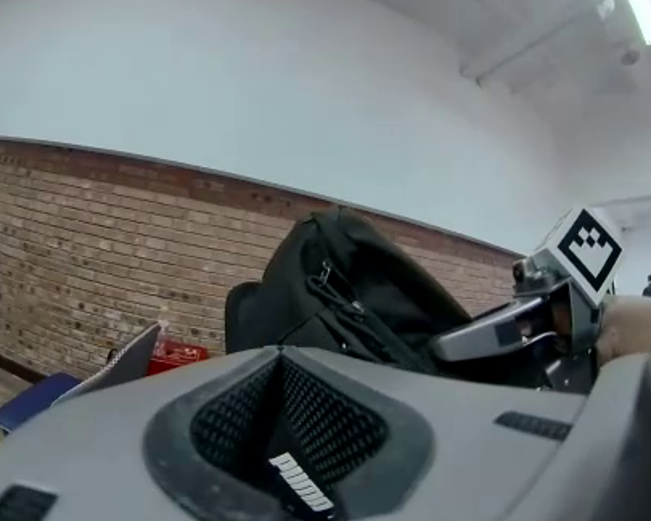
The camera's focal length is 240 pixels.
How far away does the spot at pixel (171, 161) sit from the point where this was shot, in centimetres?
88.2cm
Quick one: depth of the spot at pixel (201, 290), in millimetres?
1098mm
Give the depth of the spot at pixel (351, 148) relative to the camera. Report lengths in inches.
47.6in
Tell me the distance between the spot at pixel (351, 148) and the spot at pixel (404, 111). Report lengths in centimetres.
49.4cm
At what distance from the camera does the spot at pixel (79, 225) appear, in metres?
0.821m
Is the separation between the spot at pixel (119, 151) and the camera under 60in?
Yep
